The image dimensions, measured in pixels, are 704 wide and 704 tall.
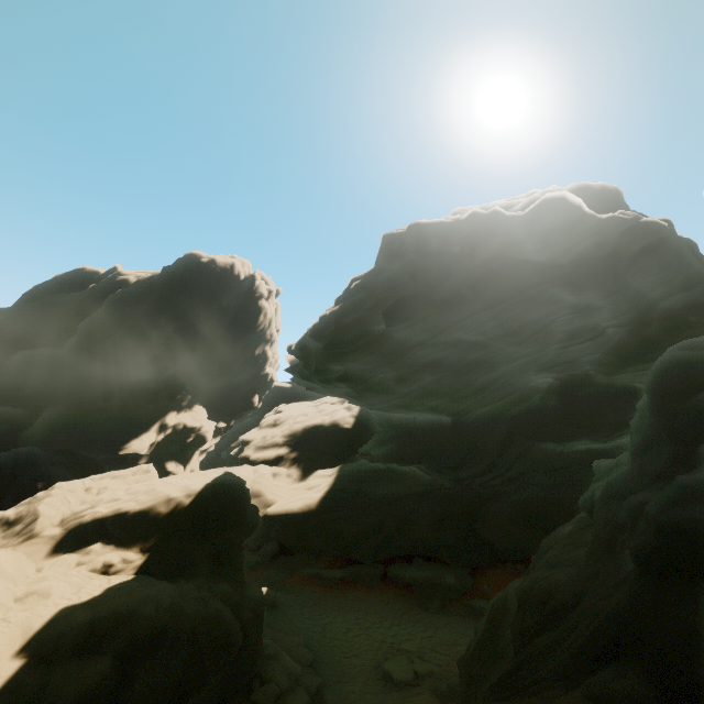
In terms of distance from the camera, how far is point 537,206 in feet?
40.6

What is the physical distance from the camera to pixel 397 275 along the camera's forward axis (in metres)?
13.5

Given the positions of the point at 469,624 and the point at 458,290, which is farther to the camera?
the point at 469,624

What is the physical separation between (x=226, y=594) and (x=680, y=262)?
23.6 meters

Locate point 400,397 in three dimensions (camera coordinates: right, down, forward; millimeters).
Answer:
(2607, 2432, 18750)

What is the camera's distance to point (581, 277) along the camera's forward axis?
14.7 metres

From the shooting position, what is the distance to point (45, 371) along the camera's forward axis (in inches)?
1407

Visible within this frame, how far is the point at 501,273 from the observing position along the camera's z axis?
13.9m

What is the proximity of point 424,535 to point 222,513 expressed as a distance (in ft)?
47.0

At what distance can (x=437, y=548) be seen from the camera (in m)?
23.0

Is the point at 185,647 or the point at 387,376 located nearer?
the point at 185,647

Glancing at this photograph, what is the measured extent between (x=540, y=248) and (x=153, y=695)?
1800 cm

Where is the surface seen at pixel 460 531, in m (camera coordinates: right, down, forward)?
(6.93, 11.50, 22.52)

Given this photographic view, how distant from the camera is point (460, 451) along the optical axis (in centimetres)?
2202

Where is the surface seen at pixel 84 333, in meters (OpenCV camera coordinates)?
(-28.04, -1.90, 36.84)

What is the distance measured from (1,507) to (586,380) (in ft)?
128

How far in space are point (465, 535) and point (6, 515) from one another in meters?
22.8

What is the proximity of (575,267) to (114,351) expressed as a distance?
4113 centimetres

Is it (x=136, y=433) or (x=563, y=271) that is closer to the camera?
(x=563, y=271)

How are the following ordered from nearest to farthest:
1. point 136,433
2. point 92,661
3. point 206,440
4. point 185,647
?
point 92,661
point 185,647
point 136,433
point 206,440

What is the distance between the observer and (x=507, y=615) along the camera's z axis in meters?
9.42

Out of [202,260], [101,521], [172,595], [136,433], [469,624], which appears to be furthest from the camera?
[202,260]

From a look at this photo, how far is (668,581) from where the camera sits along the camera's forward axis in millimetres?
4020
